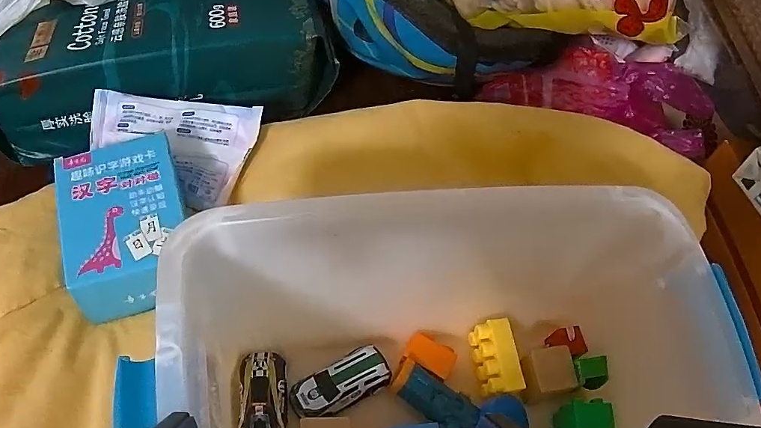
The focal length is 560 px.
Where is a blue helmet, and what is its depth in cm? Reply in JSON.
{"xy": [389, 5], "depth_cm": 35.9}
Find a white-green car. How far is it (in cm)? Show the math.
Location: (340, 381)
Edges: (295, 411), (385, 359)
Span in the image = sqrt((385 - 295)^2 + (411 - 359)^2) = 104 px
Physical span: about 6.3 cm
Depth = focal length * physical span / span in the image = 560 * 6.3 / 104 = 33.9 cm
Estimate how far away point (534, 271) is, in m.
0.318
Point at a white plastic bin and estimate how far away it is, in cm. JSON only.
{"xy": [411, 230], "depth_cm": 26.3}
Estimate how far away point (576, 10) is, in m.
0.364
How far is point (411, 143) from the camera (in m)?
0.388
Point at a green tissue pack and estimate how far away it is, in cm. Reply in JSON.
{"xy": [156, 57], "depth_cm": 35.6}
